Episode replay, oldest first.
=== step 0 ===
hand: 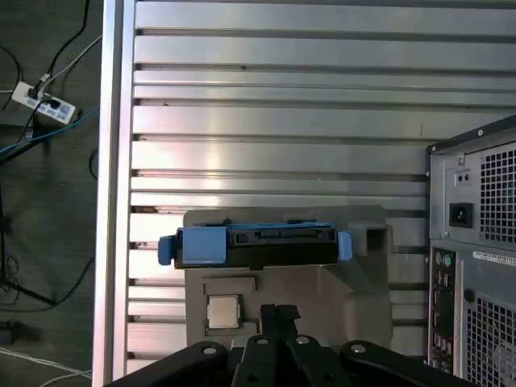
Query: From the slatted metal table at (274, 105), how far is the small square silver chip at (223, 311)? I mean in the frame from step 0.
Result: about 0.230 meters
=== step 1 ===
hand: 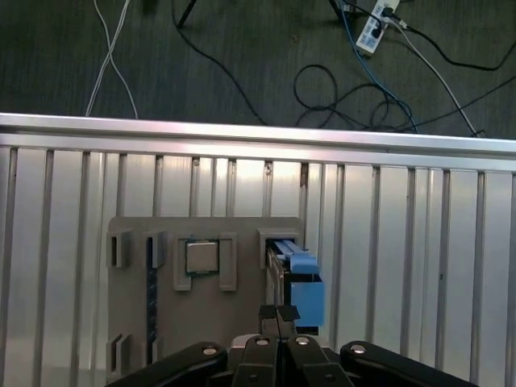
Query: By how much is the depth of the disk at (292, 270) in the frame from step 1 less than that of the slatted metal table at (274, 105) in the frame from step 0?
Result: 0.163 meters
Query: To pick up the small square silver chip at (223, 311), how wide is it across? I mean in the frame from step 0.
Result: about 0.037 meters
